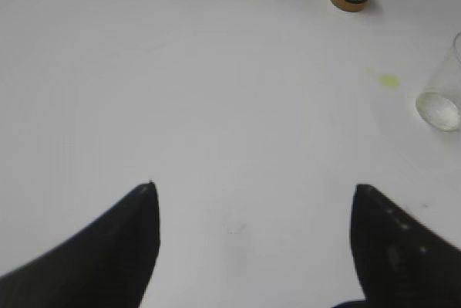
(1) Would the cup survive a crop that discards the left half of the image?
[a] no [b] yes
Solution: b
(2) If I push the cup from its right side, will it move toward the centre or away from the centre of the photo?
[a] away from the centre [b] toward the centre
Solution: b
